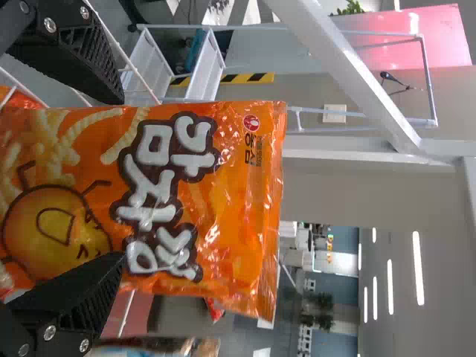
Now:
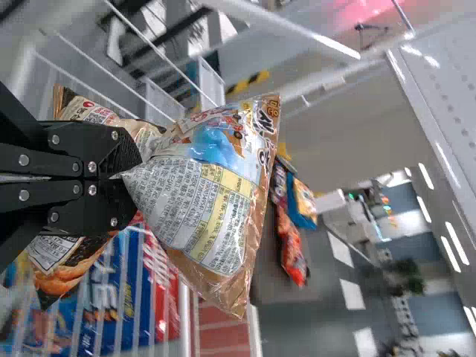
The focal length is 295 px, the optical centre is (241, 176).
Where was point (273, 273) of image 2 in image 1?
[190, 302]
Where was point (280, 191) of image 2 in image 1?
hidden
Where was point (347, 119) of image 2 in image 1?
[333, 160]
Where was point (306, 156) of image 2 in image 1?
hidden
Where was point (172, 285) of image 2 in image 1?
out of view
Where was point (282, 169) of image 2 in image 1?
hidden
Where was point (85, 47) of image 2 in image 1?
out of view
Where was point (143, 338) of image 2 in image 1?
out of view
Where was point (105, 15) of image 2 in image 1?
out of view
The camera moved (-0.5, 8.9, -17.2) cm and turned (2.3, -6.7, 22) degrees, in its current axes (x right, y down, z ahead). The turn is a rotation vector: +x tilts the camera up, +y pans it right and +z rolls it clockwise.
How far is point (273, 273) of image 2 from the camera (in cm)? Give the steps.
Same point in image 1: (190, 302)
Lens distortion: small
Without the rotation = (190, 302) rotated by (-2.3, 6.7, -22) degrees = (277, 319)
Shift in y = 319 - 273 = 46 px
Pixels from centre = 319 - 176 = 143 px
Depth = (focal length * move down - pixels from centre * move ahead) / shift = (295 * 8.9 - 143 * (-17.2)) / 46 = (2625.5 - (-2459.6)) / 46 = 5085.1 / 46 = 110.5 cm
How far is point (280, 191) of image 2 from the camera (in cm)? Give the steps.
Same point in image 1: hidden, so can't triangulate
Depth: about 139.2 cm
